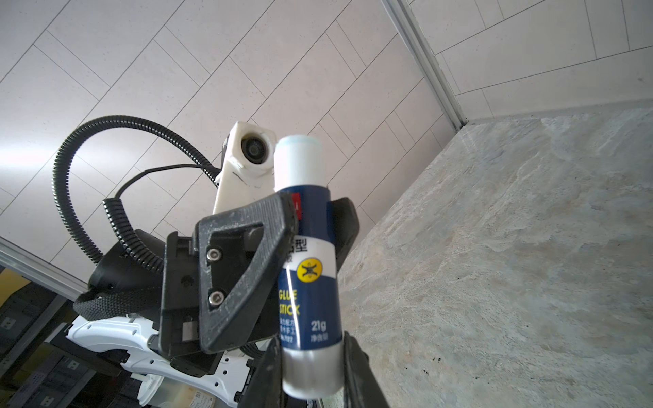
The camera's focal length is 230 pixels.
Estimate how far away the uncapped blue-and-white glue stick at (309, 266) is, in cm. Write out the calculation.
Physical span ≈ 2.0 cm
Edges: (283, 268), (335, 266)
Apparent span = √((335 - 283)² + (268 - 266)²) = 52 px
Distance from the camera = focal length × physical span / apparent span = 230 × 2.0 / 52 = 8.8 cm
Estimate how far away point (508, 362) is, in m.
0.29
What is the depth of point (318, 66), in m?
0.60
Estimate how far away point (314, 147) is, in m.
0.10
